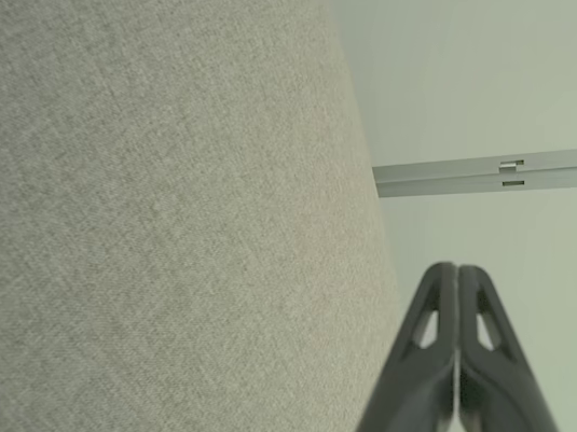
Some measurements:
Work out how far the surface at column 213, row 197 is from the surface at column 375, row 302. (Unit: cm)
Straight line: 22.1 centimeters.
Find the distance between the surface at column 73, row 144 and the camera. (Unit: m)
Close to 0.183 meters.
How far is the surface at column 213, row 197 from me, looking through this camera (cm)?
Roughly 24.4 centimeters.
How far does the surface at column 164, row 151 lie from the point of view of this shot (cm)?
The depth is 22.0 centimeters.
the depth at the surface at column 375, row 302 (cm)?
Roughly 42.5 centimeters.
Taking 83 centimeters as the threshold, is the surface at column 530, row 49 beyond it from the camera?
no
